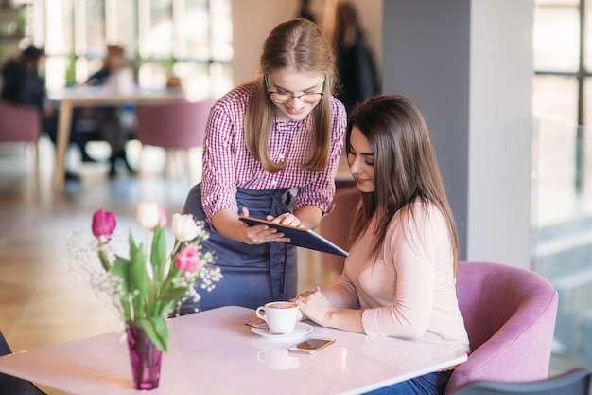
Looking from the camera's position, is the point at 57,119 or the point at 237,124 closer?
the point at 237,124

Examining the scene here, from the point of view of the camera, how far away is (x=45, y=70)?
1435cm

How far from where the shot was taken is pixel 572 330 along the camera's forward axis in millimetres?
4332

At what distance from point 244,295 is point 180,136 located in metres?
6.83

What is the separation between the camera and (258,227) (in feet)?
8.66

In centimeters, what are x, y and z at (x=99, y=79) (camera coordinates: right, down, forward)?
(-242, -146, 1126)

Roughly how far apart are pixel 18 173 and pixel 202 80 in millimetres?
3908

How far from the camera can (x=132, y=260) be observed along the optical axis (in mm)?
1855

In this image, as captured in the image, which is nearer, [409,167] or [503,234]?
[409,167]

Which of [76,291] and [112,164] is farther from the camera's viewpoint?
[112,164]

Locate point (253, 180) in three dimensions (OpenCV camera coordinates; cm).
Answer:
(-14, -6, 299)

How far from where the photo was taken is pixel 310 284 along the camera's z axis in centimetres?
568

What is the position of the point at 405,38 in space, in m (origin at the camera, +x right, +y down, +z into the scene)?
(0.48, -0.70, 4.02)

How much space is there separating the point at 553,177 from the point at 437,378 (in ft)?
7.07

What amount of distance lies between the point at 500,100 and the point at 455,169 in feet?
1.16

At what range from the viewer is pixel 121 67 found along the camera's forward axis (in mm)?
10523

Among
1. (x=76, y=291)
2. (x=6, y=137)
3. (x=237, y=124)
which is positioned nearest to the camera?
(x=237, y=124)

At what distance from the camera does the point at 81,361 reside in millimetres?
2209

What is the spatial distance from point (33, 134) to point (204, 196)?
26.2ft

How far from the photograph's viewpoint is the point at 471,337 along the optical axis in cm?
278

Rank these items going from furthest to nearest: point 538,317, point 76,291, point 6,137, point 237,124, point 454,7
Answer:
point 6,137, point 76,291, point 454,7, point 237,124, point 538,317

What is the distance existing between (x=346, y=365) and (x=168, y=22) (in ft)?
41.8

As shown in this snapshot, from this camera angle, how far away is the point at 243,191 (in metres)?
3.01
